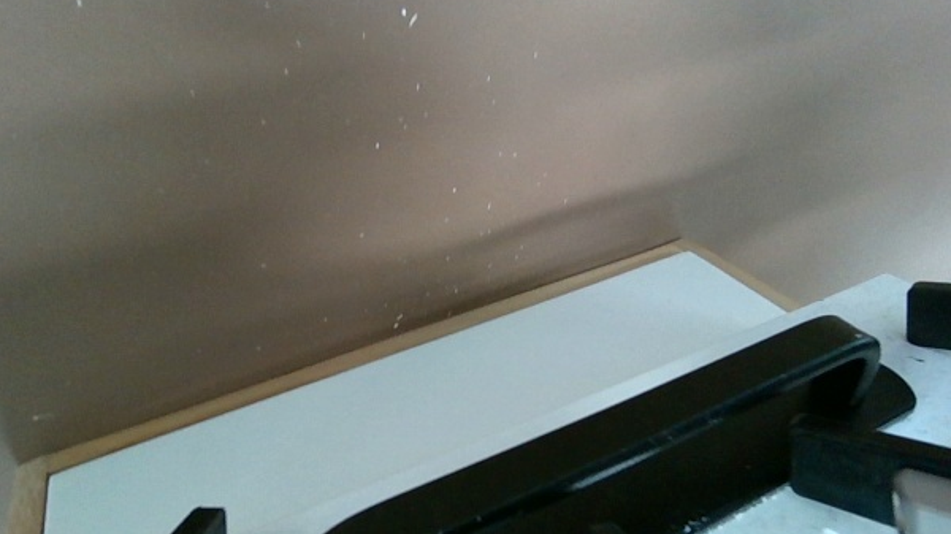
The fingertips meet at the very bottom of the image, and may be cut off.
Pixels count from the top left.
tool tip to the handle at (603, 450), in tool frame 4.6 centimeters to the right, 2.8 centimeters up, 2.2 centimeters back
If I'm looking through this camera, how far away is the drawer at (414, 428)? 26.1 centimeters
